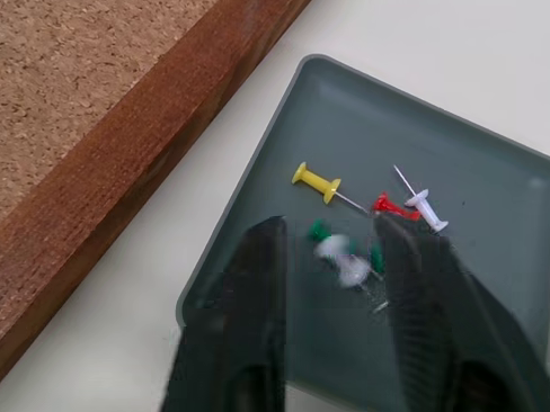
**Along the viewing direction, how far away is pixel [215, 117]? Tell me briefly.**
13.1 cm.

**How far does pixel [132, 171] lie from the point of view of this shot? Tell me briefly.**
Somewhere near 10.9 cm.

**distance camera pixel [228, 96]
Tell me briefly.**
Around 13.3 cm.

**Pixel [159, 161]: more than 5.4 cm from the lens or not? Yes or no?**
yes

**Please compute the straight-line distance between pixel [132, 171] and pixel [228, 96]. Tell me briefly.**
roughly 4.0 cm

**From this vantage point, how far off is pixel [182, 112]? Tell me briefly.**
About 11.7 cm from the camera.

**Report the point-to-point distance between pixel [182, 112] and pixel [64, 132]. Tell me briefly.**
Roughly 2.9 cm.

